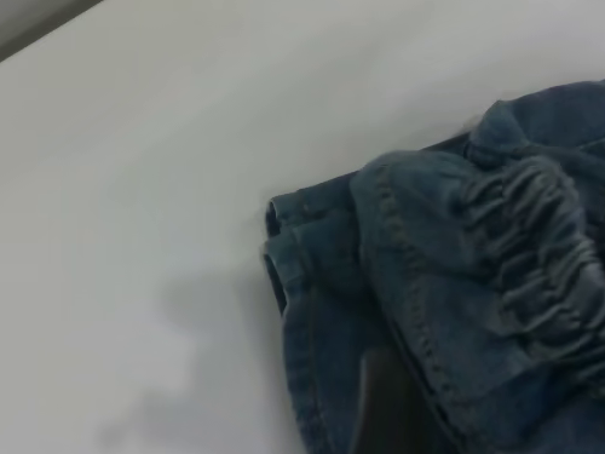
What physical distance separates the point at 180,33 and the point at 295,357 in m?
0.20

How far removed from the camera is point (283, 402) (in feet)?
1.23

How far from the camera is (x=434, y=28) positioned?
437 mm

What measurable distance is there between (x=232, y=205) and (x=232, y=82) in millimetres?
74

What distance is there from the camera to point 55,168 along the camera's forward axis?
40.7cm

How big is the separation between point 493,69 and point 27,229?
0.903 feet

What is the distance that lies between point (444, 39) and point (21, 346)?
290 mm

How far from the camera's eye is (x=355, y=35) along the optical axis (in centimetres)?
43.5

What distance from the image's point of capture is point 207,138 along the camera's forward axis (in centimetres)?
41.5

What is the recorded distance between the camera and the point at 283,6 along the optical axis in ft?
1.44

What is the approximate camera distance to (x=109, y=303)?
38.9cm

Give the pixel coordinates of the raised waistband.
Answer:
(548, 247)

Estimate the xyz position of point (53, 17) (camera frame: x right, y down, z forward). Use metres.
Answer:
(-0.163, -0.138, 0.486)

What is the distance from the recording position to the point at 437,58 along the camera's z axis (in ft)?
1.42

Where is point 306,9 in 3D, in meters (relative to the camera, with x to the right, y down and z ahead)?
(0.002, -0.128, 0.439)
